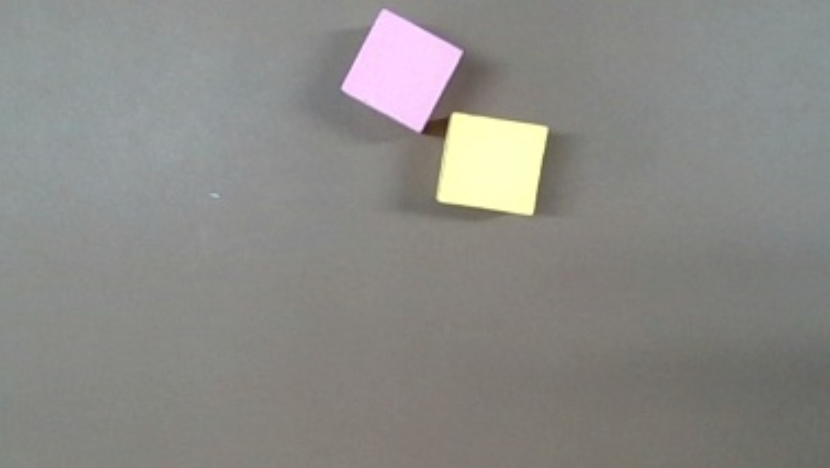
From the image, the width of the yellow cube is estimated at 6 cm.
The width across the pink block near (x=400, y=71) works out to 6 cm.
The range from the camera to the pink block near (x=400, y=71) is 55 cm.
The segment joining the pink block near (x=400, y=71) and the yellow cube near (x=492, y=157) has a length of 8 cm.
